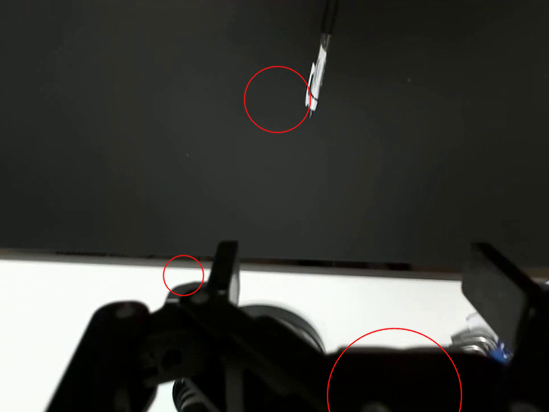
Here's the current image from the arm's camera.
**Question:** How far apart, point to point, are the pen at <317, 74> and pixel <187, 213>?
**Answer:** 222 mm

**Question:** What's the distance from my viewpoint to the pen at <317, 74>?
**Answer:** Maybe 451 mm.

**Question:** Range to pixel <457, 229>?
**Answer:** That's 524 mm.

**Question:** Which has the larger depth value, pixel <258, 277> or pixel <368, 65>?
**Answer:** Pixel <258, 277>.

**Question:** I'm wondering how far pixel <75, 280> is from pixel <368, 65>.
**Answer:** Approximately 461 mm.

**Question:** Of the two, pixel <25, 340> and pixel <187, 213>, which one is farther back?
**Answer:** I'd go with pixel <25, 340>.

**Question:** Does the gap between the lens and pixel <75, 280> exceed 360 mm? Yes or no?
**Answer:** yes

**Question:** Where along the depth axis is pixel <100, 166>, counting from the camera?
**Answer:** Depth: 487 mm.

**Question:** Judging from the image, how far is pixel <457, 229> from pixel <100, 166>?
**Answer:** It's about 438 mm.

